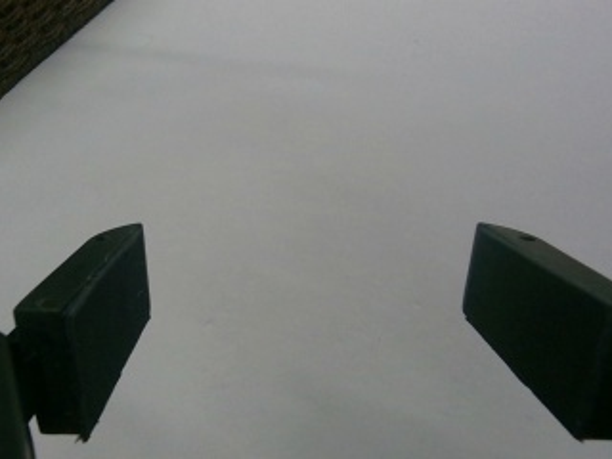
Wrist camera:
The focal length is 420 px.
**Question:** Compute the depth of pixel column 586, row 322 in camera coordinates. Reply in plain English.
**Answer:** Its depth is about 7.2 centimeters.

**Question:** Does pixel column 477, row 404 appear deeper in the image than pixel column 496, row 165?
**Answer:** No

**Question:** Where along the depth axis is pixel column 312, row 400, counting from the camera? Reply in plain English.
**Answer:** Looks like 17.0 centimeters.

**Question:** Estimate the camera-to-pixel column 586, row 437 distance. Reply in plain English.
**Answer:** 7.4 centimeters or so.

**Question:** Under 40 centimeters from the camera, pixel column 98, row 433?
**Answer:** Yes

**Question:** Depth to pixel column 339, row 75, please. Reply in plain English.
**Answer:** I'd say 29.0 centimeters.

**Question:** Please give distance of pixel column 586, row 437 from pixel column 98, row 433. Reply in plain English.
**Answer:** Straight line: 17.3 centimeters.

